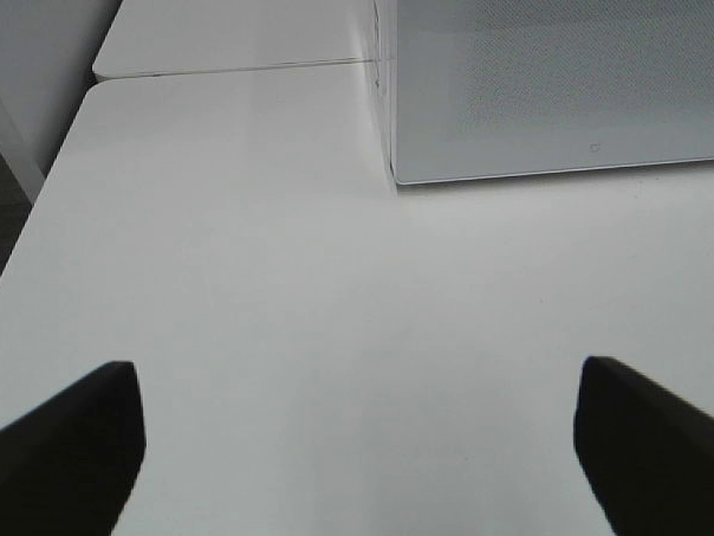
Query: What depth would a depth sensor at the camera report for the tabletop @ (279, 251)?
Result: 482 mm
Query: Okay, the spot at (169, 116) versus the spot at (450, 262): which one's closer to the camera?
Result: the spot at (450, 262)
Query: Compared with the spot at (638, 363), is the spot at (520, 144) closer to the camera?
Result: no
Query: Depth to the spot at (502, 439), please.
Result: 366 mm
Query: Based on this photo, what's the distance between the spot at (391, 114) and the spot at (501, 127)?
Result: 89 mm
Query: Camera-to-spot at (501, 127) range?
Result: 461 mm
